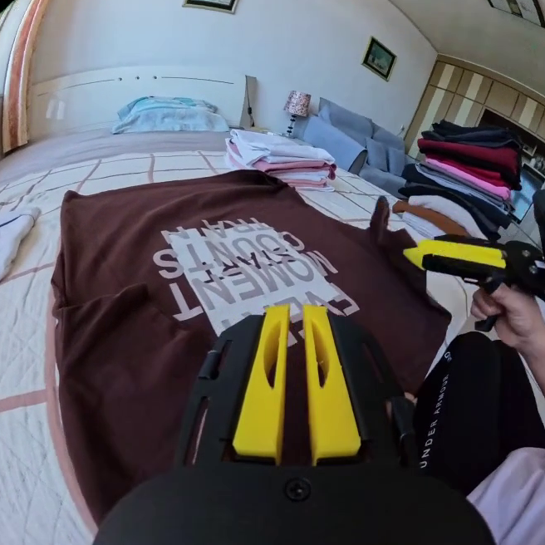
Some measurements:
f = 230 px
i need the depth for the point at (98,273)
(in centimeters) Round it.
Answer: 25cm.
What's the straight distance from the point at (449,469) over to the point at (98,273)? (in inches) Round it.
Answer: 22in.
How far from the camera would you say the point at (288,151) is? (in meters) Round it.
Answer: 0.63m.
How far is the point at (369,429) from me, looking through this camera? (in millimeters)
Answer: 55mm.
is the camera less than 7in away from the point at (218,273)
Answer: No.
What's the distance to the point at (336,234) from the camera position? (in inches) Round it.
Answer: 19in.
